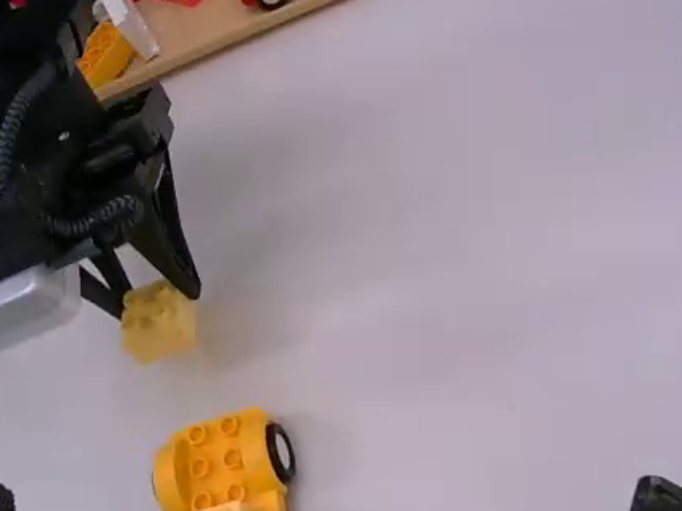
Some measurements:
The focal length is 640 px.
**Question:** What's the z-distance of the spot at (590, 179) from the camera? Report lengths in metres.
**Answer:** 0.334 m or so.

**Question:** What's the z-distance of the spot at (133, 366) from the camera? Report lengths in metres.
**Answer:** 0.351 m or so.

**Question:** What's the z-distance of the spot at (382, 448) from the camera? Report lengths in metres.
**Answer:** 0.287 m or so.

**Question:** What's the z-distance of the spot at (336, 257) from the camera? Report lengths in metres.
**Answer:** 0.352 m or so.

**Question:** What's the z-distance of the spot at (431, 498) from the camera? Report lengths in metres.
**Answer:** 0.269 m or so.

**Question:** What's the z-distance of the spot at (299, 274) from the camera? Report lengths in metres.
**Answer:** 0.353 m or so.

